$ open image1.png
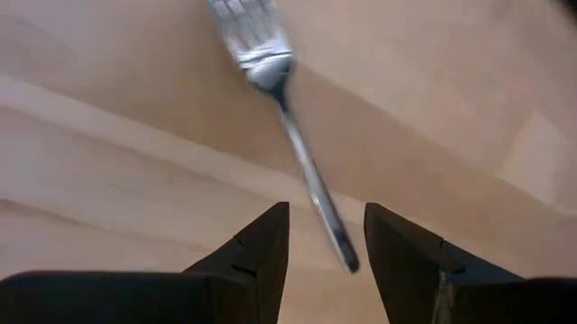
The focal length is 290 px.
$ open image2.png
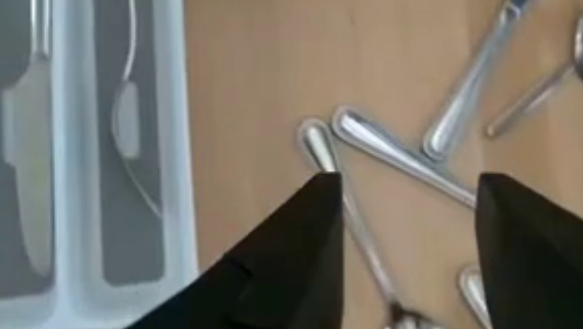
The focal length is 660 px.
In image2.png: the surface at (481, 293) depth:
395 mm
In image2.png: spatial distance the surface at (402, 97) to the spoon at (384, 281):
109 mm
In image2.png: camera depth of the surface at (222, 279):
72 mm
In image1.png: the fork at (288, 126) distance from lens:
136 mm
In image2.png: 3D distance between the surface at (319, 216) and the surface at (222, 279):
20 mm
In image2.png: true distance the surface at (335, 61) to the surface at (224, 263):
325 mm
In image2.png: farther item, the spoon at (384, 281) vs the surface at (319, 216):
the spoon at (384, 281)
